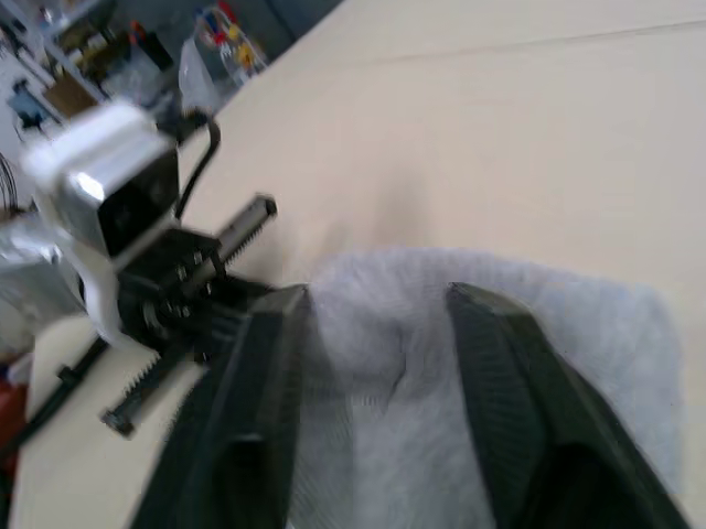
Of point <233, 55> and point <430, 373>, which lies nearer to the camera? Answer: Point <430, 373>.
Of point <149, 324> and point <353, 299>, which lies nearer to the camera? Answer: Point <353, 299>.
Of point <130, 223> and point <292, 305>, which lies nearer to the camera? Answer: Point <292, 305>.
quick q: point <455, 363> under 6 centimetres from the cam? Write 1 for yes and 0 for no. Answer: 0
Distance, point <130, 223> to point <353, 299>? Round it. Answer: 10 centimetres.
